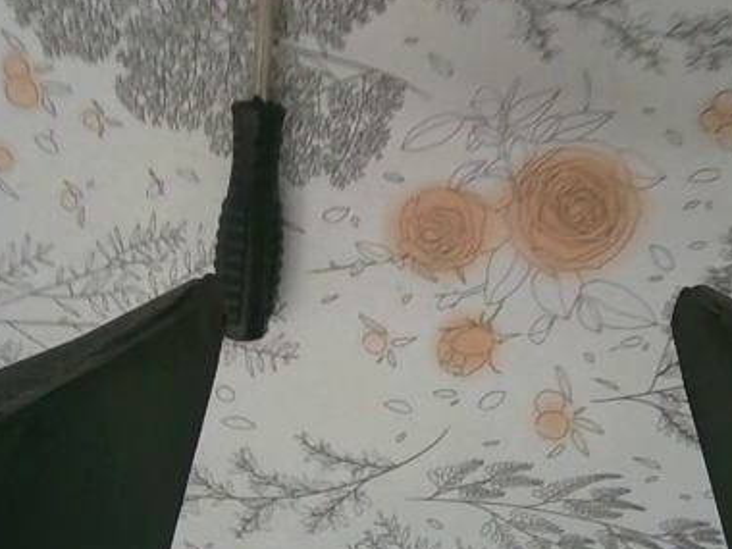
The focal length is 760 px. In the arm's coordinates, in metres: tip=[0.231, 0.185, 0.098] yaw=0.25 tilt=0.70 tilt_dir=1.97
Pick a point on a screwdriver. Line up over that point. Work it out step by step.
Screwdriver: pixel (251, 220)
Where the gripper would land: (486, 214)
Offset right in the image ≈ -0.068 m
Offset up in the image ≈ 0.000 m
Image right, in the arm's axes = (cos(yaw), sin(yaw)) = (cos(0.25), sin(0.25)) = (0.969, 0.247)
Image up, in the arm's axes = (-sin(yaw), cos(yaw)) = (-0.247, 0.969)
Move = offset right × image right + offset up × image up = -0.068 × (0.969, 0.247) + 0.000 × (-0.247, 0.969) = (-0.066, -0.017) m
Target = tip + move = (0.231, 0.185) + (-0.066, -0.017) = (0.165, 0.168) m
Distance to move = √((-0.066)² + (-0.017)²) = 0.068 m
Already lined up (within 0.02 m)? 0.068 ≥ 0.02, so no
